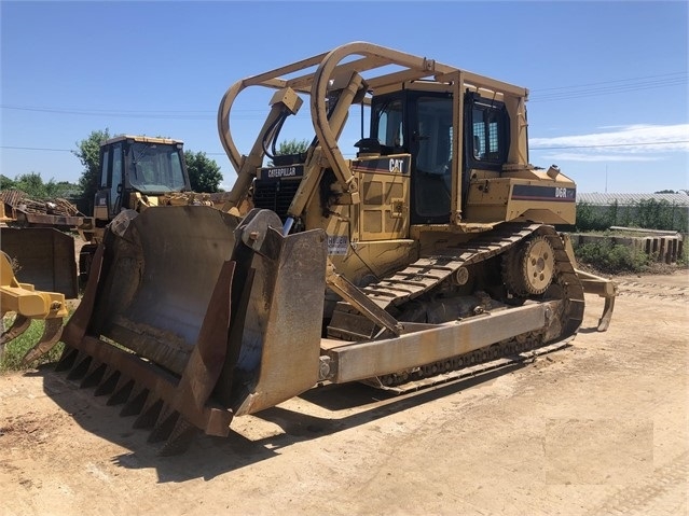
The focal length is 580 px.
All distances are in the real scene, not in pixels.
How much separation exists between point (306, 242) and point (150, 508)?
1.84 m

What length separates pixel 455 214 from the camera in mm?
6188

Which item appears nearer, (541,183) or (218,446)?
(218,446)

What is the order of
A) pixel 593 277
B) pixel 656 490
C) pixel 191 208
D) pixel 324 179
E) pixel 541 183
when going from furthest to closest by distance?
pixel 593 277
pixel 541 183
pixel 324 179
pixel 191 208
pixel 656 490

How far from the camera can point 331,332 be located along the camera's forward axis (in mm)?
5207

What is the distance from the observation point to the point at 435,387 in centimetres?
543

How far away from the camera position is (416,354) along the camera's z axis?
4.93 metres

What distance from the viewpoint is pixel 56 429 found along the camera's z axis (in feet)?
14.1

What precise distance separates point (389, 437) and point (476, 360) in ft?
6.50

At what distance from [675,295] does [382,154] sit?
8269 mm

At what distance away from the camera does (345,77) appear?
19.3 ft

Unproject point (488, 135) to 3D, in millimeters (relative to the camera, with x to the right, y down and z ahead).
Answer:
(1777, -1512, 7109)

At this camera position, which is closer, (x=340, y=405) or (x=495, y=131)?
(x=340, y=405)

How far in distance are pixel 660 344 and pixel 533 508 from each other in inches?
205

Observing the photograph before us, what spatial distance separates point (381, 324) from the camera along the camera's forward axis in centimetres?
476

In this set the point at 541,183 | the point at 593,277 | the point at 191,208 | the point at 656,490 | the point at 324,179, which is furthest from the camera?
the point at 593,277

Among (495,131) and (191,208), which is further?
(495,131)

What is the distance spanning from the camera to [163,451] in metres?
3.84

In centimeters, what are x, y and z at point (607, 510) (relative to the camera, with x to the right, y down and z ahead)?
(150, 144, 331)

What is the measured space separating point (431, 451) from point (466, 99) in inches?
164

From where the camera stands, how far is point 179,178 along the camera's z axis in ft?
41.3

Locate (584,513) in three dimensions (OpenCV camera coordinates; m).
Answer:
(1.36, 1.44, 3.27)

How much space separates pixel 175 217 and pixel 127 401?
1558mm
